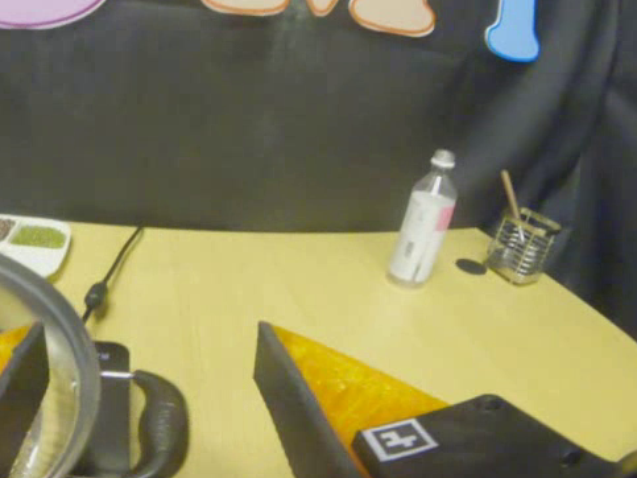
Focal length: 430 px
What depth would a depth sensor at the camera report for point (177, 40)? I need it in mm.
461 mm.
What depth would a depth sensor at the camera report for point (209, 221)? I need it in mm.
620 mm.
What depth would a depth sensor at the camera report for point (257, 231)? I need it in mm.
658 mm.
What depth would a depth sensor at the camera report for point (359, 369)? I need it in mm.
128 mm.
